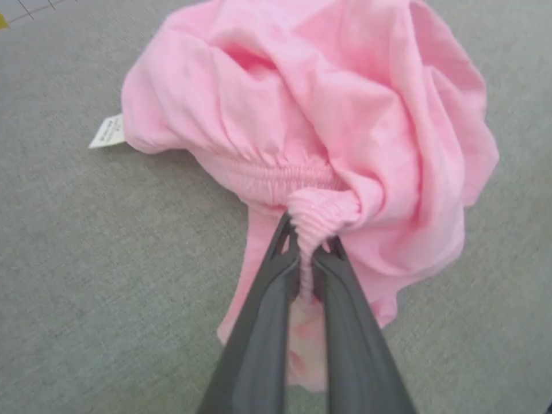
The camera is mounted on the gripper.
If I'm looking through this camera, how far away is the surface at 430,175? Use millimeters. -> The depth is 99 millimeters.
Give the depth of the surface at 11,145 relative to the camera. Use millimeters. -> Its depth is about 181 millimeters.
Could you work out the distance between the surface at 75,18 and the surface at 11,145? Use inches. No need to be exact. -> roughly 5 inches
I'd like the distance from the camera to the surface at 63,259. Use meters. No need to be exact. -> The camera is 0.15 meters from the surface at 63,259.
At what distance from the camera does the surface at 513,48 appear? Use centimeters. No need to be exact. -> Roughly 23 centimeters from the viewpoint.
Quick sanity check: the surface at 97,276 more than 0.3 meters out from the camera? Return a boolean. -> false
